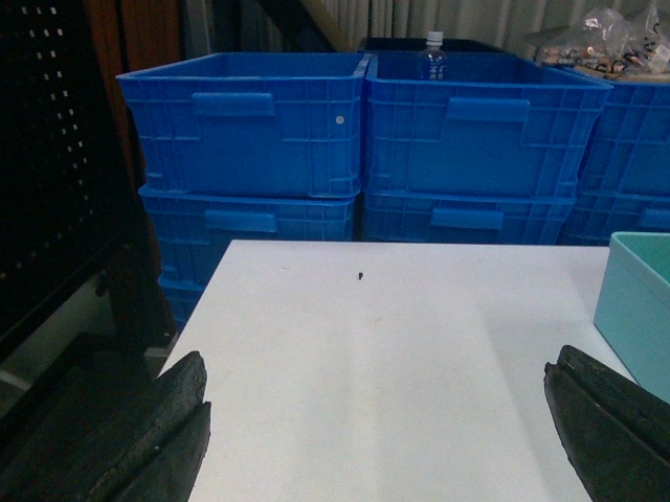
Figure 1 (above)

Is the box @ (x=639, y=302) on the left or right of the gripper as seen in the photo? right
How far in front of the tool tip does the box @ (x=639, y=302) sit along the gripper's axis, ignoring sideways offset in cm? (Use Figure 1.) 21.9
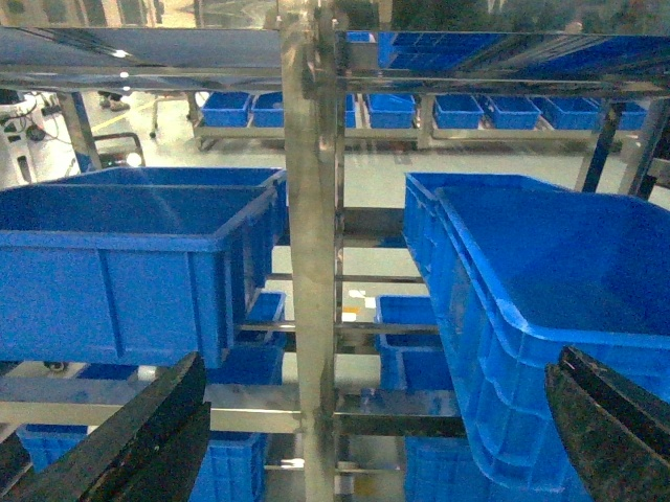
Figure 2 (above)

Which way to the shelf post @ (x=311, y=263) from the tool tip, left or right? left
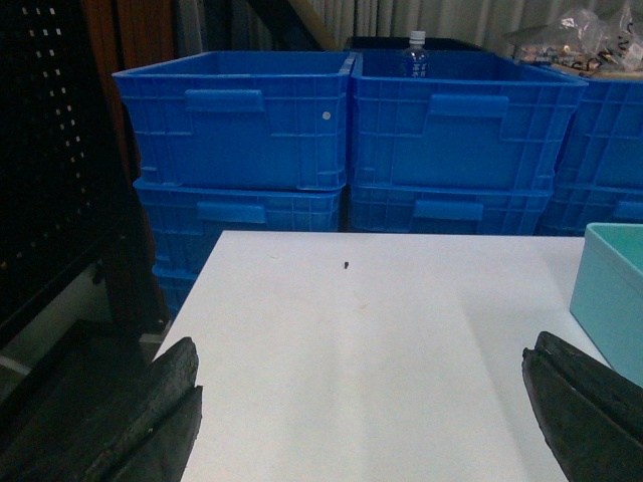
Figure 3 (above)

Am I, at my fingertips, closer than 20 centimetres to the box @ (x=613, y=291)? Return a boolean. False
